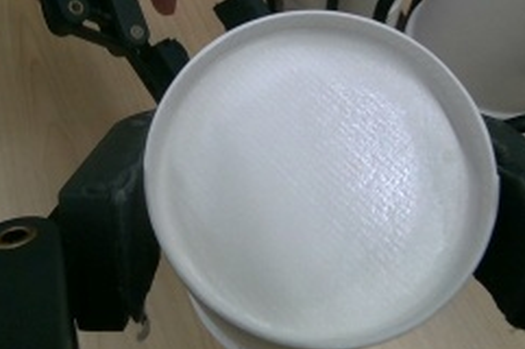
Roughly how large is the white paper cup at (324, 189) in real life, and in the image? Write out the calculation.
Physical size ≈ 5.3 cm
Edge pixels: (253, 21), (387, 339)
Size in the image = sqrt((387 - 253)^2 + (339 - 21)^2) = 345 px
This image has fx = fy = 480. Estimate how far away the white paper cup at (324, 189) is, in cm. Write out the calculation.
Depth = focal length * physical size / size in the image = 480 * 5.3 / 345 = 7.4 cm
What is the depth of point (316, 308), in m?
0.07
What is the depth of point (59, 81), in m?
0.34
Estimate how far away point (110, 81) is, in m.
0.34
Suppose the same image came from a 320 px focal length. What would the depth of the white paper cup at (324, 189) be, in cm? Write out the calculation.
Depth = focal length * physical size / size in the image = 320 * 5.3 / 345 = 4.9 cm
